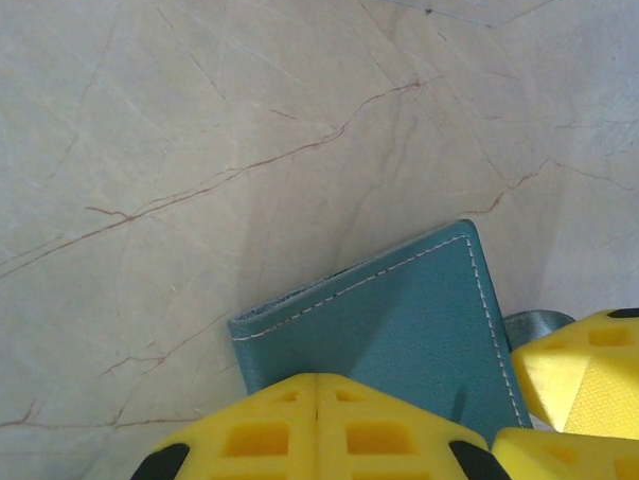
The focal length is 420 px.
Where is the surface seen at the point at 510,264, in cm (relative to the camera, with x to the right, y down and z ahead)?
(7.2, 0.9, 15.8)

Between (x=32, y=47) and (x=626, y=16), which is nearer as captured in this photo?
(x=32, y=47)

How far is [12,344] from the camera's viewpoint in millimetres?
70

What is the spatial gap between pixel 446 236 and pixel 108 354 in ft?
0.27

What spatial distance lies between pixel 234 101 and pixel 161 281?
0.144 feet

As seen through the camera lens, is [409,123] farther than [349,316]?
Yes

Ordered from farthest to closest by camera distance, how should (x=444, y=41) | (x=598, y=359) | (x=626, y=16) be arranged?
(x=626, y=16) → (x=444, y=41) → (x=598, y=359)

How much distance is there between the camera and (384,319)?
0.331 ft

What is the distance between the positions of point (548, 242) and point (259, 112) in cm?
13.7

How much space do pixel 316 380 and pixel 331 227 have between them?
4.1 centimetres

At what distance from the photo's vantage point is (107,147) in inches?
3.14

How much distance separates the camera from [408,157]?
128mm

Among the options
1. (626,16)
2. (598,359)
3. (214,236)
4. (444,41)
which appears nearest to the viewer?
(214,236)

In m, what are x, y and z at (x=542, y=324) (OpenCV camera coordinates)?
(0.082, 0.031, 0.154)

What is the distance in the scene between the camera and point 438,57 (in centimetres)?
13.9

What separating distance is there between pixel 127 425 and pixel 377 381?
0.181 ft

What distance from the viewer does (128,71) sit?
8.3cm

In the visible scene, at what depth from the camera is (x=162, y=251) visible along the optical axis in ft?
0.28

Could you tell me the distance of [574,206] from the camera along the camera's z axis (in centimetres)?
19.0

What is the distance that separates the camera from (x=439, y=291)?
4.26 inches

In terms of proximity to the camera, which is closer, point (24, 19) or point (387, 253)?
point (24, 19)

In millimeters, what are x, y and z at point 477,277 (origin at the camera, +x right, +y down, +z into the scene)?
(43, 10, 114)

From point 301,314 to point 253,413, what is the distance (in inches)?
0.99
